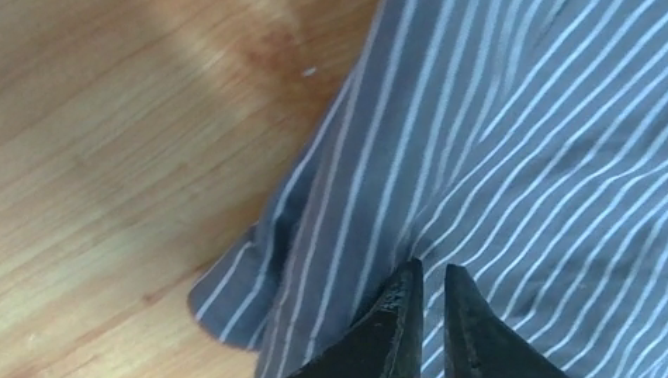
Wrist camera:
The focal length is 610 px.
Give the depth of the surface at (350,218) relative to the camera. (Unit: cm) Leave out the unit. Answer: 13
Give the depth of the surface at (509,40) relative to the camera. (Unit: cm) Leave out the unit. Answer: 13
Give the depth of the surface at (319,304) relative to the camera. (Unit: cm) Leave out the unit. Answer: 14
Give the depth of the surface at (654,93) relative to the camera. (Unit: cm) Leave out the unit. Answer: 15
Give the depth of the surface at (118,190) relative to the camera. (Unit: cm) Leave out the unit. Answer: 14
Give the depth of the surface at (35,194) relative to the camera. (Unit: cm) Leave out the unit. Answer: 14
